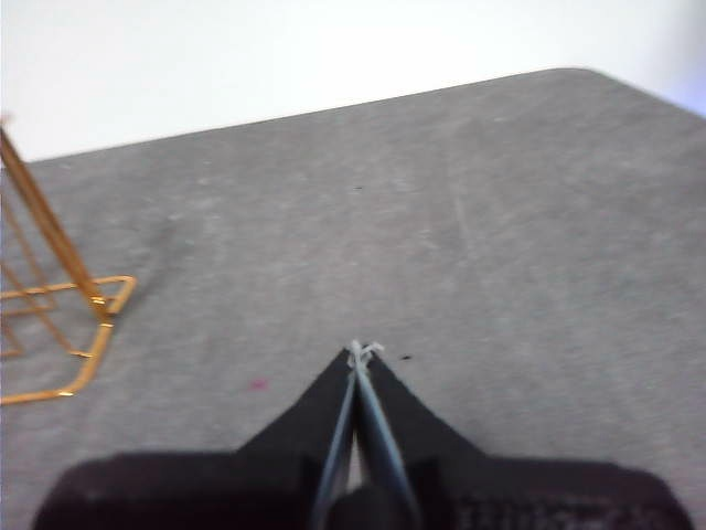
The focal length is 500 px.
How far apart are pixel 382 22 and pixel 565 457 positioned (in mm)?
616

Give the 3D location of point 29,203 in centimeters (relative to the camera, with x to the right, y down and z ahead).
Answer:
(-20.0, -3.6, 30.0)

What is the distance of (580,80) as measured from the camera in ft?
2.223

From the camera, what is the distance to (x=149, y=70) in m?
0.666

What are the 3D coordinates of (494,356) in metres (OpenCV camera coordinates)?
(0.076, 0.053, 0.286)

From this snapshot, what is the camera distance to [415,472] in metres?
0.068

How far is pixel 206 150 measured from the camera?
641mm

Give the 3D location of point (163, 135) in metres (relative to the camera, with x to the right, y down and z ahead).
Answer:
(-0.283, -0.183, 0.713)

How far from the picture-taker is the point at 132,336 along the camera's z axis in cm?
34.4

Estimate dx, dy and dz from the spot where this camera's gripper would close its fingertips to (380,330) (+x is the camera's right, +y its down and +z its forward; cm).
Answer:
(1.2, 1.7, 18.2)

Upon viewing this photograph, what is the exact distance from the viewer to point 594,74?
69.5cm

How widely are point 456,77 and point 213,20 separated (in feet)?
1.126

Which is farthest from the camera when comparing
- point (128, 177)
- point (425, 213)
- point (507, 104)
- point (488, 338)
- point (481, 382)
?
point (507, 104)

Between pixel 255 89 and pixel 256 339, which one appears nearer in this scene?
pixel 256 339

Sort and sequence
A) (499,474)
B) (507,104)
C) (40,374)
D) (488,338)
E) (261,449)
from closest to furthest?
(499,474), (261,449), (488,338), (40,374), (507,104)

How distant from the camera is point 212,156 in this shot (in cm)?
62.2

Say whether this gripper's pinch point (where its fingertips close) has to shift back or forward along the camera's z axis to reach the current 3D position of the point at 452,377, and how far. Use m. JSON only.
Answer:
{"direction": "forward", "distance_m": 0.143}

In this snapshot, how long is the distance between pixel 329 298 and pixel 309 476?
0.288 m

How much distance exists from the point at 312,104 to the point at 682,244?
1.714ft

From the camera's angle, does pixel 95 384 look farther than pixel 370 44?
No

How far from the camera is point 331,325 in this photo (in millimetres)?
326

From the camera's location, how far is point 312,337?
31.9 centimetres

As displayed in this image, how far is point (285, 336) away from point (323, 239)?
11.9cm

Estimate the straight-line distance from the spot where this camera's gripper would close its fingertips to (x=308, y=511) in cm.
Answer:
7.1

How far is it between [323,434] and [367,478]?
1.10 inches

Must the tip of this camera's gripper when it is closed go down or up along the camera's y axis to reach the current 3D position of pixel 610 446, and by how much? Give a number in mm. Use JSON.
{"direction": "down", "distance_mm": 59}
